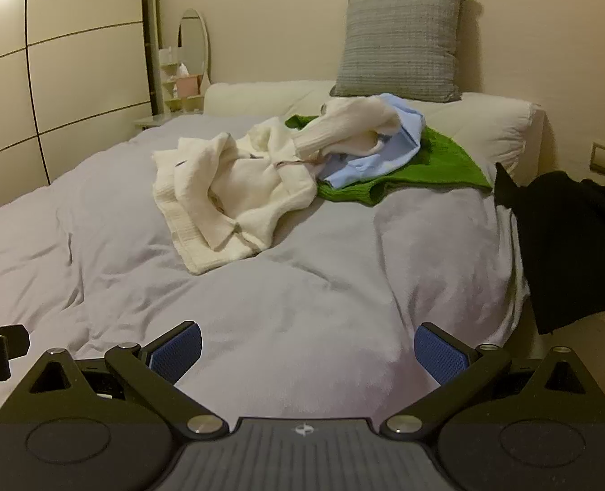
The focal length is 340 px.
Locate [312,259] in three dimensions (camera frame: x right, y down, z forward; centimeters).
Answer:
(1.4, 1.9, 47.5)

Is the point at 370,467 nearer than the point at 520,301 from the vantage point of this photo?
Yes

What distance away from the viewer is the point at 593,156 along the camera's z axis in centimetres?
65.9

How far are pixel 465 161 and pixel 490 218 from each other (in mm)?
135

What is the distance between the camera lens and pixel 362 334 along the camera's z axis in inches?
14.38

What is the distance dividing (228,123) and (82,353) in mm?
956

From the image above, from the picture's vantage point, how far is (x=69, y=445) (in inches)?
1.66

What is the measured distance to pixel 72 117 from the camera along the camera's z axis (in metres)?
1.651

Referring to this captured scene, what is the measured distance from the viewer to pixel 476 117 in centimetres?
72.6

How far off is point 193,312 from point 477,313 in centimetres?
40.1

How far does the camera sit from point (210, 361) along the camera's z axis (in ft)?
1.047

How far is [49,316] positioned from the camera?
431 mm

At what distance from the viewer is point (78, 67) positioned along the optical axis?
5.103 feet

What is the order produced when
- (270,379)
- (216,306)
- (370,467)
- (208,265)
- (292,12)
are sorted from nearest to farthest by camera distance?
(370,467)
(270,379)
(216,306)
(208,265)
(292,12)

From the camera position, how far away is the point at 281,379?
30.2 cm

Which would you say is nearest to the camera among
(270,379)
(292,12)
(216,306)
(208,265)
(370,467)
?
(370,467)

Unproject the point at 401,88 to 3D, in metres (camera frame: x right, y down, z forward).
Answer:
(0.272, -0.438, 0.841)

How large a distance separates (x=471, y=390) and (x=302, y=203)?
0.491m

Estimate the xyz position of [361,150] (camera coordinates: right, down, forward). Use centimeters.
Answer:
(10.3, -16.7, 57.0)

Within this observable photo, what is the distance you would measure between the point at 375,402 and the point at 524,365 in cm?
27.9

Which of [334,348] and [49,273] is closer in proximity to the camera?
[334,348]

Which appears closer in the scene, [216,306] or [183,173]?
[216,306]

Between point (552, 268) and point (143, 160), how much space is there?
37.00 inches
